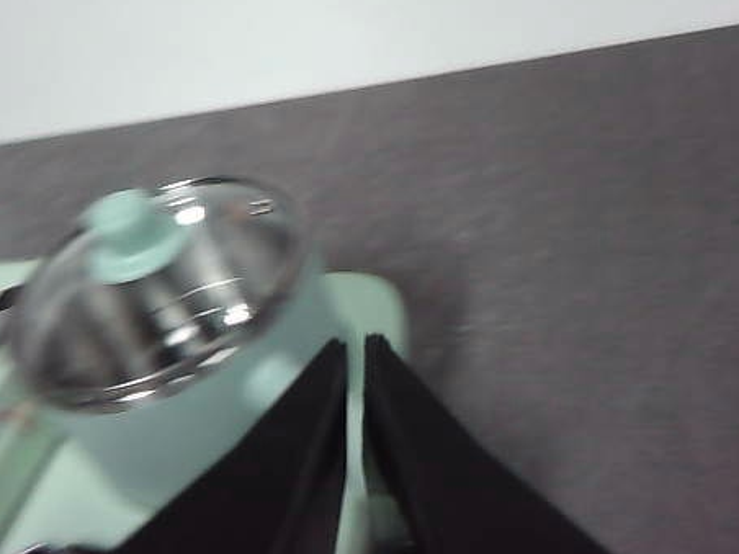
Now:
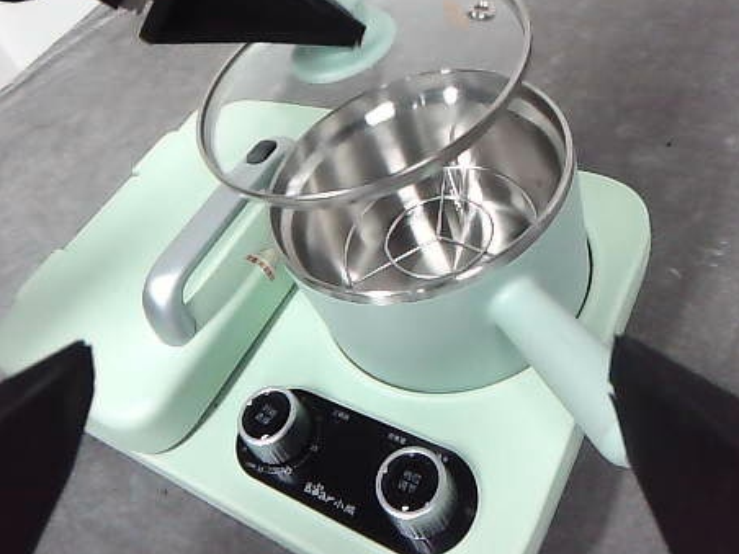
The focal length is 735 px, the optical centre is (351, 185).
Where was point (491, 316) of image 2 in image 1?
[252, 400]
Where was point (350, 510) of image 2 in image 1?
out of view
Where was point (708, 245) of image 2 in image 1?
[458, 323]
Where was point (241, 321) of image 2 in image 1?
out of view
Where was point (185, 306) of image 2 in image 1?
out of view
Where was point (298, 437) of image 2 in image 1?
out of view
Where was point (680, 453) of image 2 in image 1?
on the gripper
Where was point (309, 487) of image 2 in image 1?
out of view
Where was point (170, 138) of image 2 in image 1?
out of view
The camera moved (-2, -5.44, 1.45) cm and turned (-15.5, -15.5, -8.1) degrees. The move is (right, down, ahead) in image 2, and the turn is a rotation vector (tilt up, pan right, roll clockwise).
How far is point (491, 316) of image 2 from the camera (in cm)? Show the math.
Match in image 1: (252, 400)
Lens distortion: small
Corrected for the turn = (252, 400) rotated by (15.5, 15.5, 8.1) degrees = (438, 193)
Shift in y = 193 − 316 = -123 px
Pixels from centre = 193 − 185 = 8 px
Depth = (focal length × move down − pixels from centre × move ahead) ÷ shift = (735 × (-5.44) − 8 × 1.45) ÷ (-123) = (-3998.4 − 11.6) ÷ (-123) = -4010 ÷ (-123) = 32.6 cm
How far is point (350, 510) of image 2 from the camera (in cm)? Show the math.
Match in image 1: out of view, so can't triangulate
Depth by eye ≈ 34.3 cm
